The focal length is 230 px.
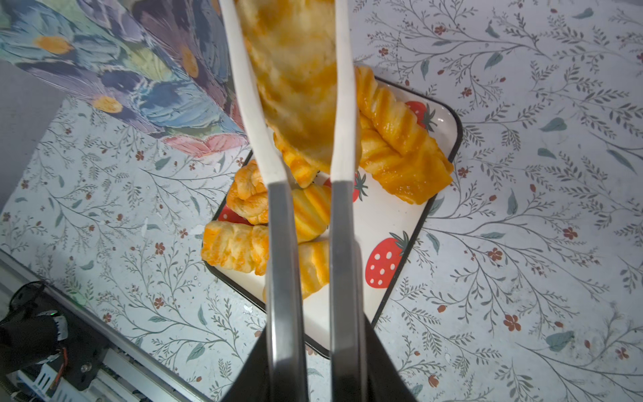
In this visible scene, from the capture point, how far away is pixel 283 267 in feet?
0.21

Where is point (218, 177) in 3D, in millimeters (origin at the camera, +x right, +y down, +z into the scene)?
(-165, -29, 369)

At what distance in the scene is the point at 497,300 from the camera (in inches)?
10.97

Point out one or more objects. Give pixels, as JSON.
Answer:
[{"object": "fake bread", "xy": [295, 69]}]

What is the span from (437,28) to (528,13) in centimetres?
12.8

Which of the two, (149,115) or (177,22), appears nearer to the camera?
(177,22)

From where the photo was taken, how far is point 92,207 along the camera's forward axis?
1.305 feet

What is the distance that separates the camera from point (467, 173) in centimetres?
31.0

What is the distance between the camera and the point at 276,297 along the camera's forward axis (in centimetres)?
6.4

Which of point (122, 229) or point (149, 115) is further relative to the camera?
point (122, 229)

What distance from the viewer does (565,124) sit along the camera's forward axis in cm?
30.1

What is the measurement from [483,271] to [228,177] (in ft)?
1.26

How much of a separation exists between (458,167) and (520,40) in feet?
0.67

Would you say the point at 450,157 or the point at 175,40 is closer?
the point at 175,40

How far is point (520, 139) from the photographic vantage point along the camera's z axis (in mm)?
307

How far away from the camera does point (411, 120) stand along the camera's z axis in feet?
0.94

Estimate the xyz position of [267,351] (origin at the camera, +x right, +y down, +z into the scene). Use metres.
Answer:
(-0.016, 0.045, 0.070)

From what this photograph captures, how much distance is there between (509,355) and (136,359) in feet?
1.67
